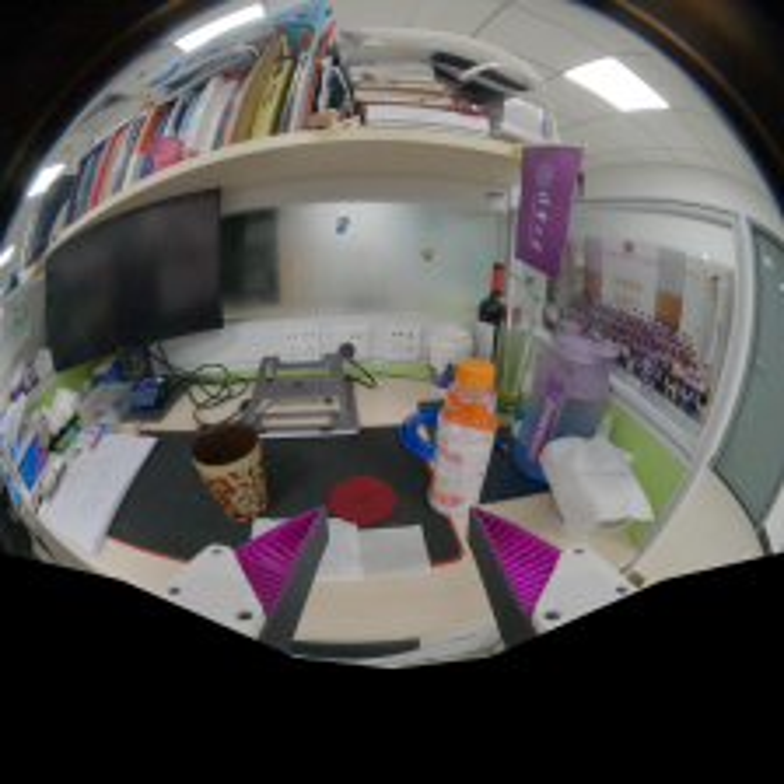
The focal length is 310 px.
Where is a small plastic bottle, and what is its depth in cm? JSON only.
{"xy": [467, 421], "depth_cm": 28.7}
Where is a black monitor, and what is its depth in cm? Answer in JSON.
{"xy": [152, 274], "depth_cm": 45.3}
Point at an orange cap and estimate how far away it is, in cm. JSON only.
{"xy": [477, 372], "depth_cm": 27.2}
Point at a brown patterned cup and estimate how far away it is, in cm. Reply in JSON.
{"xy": [225, 446], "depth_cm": 34.2}
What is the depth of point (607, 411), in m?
0.346
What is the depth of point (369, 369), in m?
0.717
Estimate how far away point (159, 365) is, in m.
0.623
